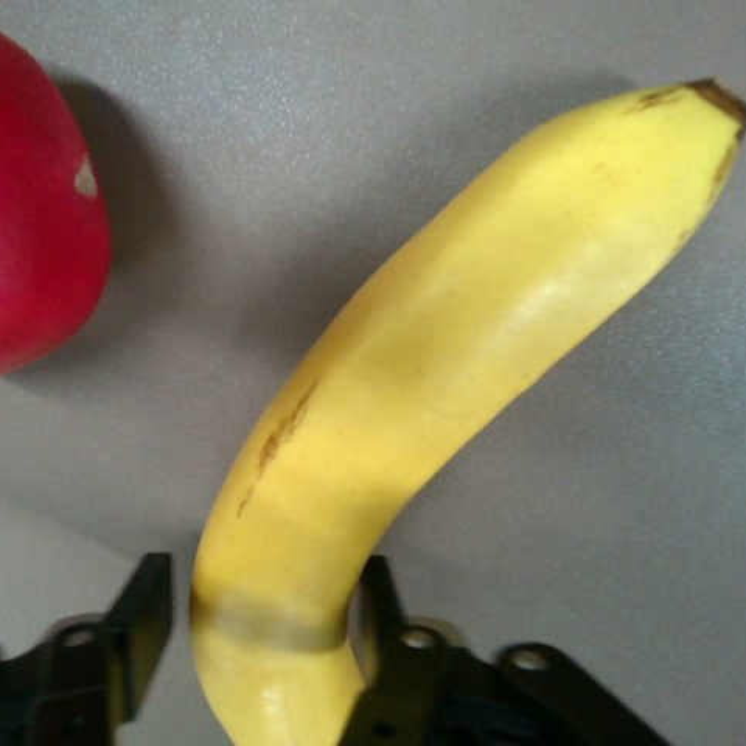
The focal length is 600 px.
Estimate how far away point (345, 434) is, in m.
0.119
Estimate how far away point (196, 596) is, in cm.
13.9
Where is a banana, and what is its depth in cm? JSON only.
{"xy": [561, 232], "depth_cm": 10.4}
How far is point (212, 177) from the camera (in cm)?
14.3
